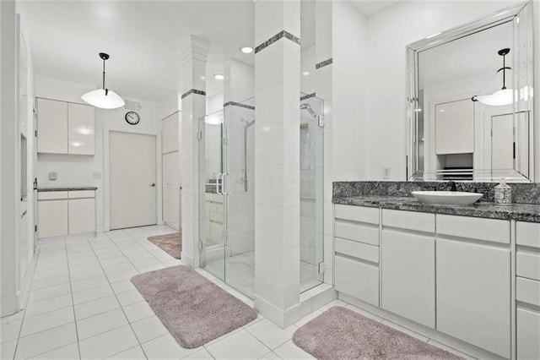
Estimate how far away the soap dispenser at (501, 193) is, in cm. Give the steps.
Edges: (503, 177), (502, 205)
True size: about 19.0 cm
Apparent size = sqrt((503 - 502)^2 + (205 - 177)^2) = 28 px
Focal length: about 260 px
Distance = focal length * true size / apparent size = 260 * 19.0 / 28 = 176.4 cm
